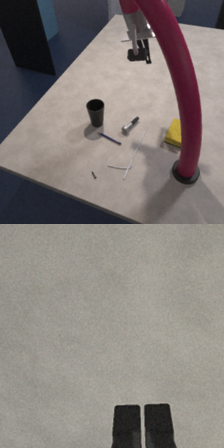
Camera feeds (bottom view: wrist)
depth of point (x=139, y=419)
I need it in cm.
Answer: I'd estimate 11.1 cm.
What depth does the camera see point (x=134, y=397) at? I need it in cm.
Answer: Close to 46.3 cm.
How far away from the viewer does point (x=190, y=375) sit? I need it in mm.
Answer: Around 415 mm.
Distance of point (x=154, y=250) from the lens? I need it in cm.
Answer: Looks like 34.7 cm.
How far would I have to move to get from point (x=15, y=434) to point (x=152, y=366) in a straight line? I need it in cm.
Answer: I'd say 28.7 cm.
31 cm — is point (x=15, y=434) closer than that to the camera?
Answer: no
